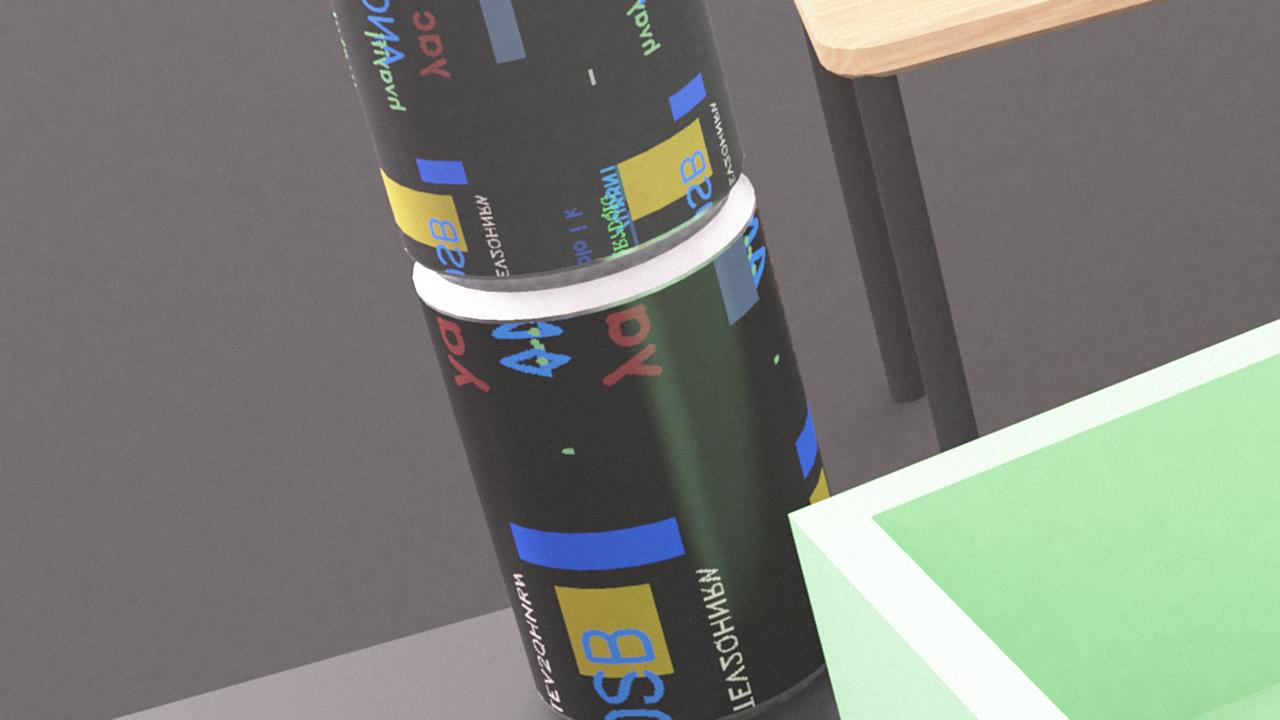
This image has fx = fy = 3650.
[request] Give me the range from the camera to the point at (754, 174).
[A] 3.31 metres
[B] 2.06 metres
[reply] A
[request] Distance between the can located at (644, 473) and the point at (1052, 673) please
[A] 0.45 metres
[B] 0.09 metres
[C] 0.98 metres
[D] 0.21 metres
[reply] B
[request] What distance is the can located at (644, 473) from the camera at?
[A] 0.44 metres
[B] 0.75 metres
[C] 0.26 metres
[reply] B
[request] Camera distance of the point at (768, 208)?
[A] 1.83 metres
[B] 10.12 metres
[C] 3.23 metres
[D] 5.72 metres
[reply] C
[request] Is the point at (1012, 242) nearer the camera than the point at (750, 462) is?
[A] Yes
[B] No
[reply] B
